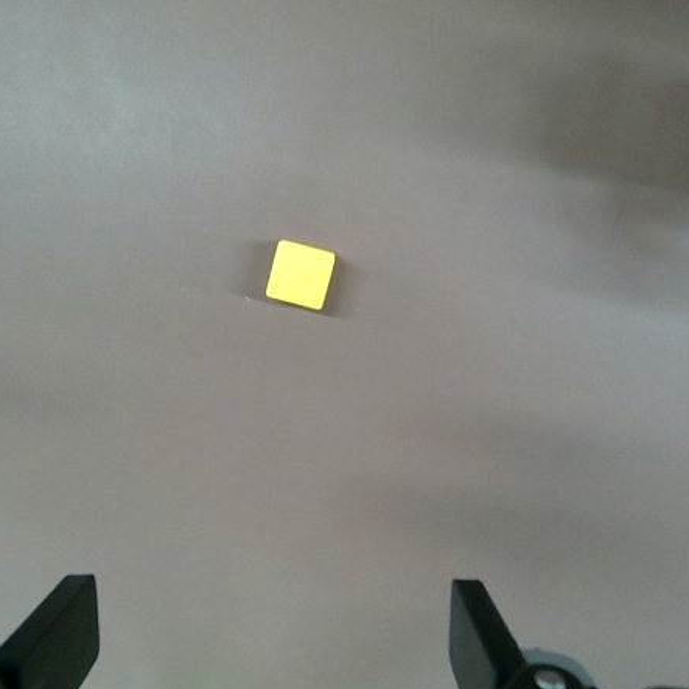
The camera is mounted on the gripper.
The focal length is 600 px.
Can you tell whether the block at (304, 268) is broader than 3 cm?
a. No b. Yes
b
